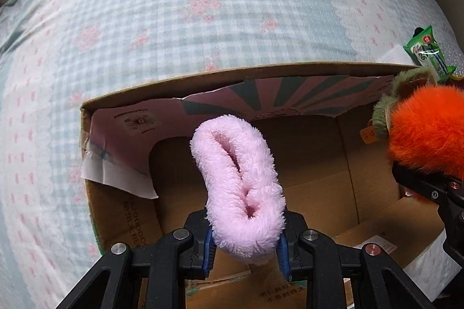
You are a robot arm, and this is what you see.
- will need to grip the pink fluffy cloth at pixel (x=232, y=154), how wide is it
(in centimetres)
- 3.2 cm, roughly.
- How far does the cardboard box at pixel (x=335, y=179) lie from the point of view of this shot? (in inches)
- I'd estimate 8.5 in.
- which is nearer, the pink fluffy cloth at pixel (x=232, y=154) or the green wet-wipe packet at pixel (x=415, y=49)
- the pink fluffy cloth
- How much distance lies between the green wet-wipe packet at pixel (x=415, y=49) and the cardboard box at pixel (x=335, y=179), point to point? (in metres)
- It's about 0.283 m.
